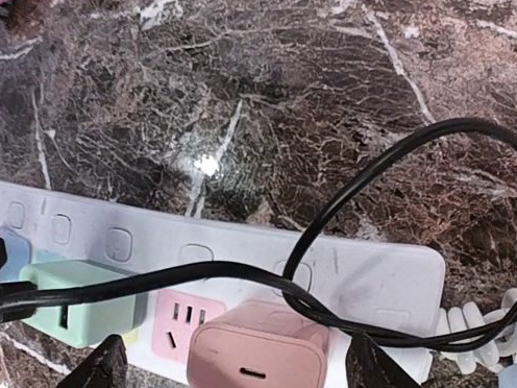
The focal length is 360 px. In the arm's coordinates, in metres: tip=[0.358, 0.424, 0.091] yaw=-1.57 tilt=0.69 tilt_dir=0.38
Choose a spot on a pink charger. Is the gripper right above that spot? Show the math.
Pink charger: at (256, 360)
Going straight down, the gripper lands at: (237, 353)
Error right in the picture ≈ 0.005 m
Error up in the picture ≈ -0.001 m
Picture right, in the arm's axes = (cos(yaw), sin(yaw)) = (cos(-1.57), sin(-1.57)) = (0.001, -1.000)
Picture up, in the arm's axes = (-sin(yaw), cos(yaw)) = (1.000, 0.001)
Move = error right × picture right + error up × picture up = 0.005 × (0.001, -1.000) + (-0.001) × (1.000, 0.001) = (-0.001, -0.005) m
Goal = tip + move = (0.358, 0.424) + (-0.001, -0.005) = (0.357, 0.419) m
Length of the move = √((-0.001)² + (-0.005)²) = 0.005 m
Lined up (within 0.02 m)? 0.005 < 0.02, so yes
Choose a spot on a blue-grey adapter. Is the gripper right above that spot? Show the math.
Blue-grey adapter: at (7, 257)
Going straight down, the gripper lands at: (237, 353)
Error right in the picture ≈ -0.145 m
Error up in the picture ≈ 0.020 m
Picture right, in the arm's axes = (cos(yaw), sin(yaw)) = (cos(-1.57), sin(-1.57)) = (0.001, -1.000)
Picture up, in the arm's axes = (-sin(yaw), cos(yaw)) = (1.000, 0.001)
Move = error right × picture right + error up × picture up = -0.145 × (0.001, -1.000) + 0.020 × (1.000, 0.001) = (0.020, 0.145) m
Goal = tip + move = (0.358, 0.424) + (0.020, 0.145) = (0.378, 0.569) m
Length of the move = √(0.020² + 0.145²) = 0.146 m
Lined up (within 0.02 m)? 0.146 ≥ 0.02, so no
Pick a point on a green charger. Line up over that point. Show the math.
Green charger: at (83, 313)
Going straight down, the gripper lands at: (237, 353)
Error right in the picture ≈ -0.058 m
Error up in the picture ≈ 0.006 m
Picture right, in the arm's axes = (cos(yaw), sin(yaw)) = (cos(-1.57), sin(-1.57)) = (0.001, -1.000)
Picture up, in the arm's axes = (-sin(yaw), cos(yaw)) = (1.000, 0.001)
Move = error right × picture right + error up × picture up = -0.058 × (0.001, -1.000) + 0.006 × (1.000, 0.001) = (0.006, 0.058) m
Goal = tip + move = (0.358, 0.424) + (0.006, 0.058) = (0.364, 0.482) m
Length of the move = √(0.006² + 0.058²) = 0.058 m
Lined up before the move (within 0.02 m)? 0.058 ≥ 0.02, so no
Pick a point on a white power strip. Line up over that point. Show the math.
White power strip: at (237, 244)
Going straight down, the gripper lands at: (237, 353)
Error right in the picture ≈ -0.014 m
Error up in the picture ≈ 0.032 m
Picture right, in the arm's axes = (cos(yaw), sin(yaw)) = (cos(-1.57), sin(-1.57)) = (0.001, -1.000)
Picture up, in the arm's axes = (-sin(yaw), cos(yaw)) = (1.000, 0.001)
Move = error right × picture right + error up × picture up = -0.014 × (0.001, -1.000) + 0.032 × (1.000, 0.001) = (0.032, 0.014) m
Goal = tip + move = (0.358, 0.424) + (0.032, 0.014) = (0.390, 0.438) m
Length of the move = √(0.032² + 0.014²) = 0.035 m
Lined up before the move (within 0.02 m)? 0.035 ≥ 0.02, so no
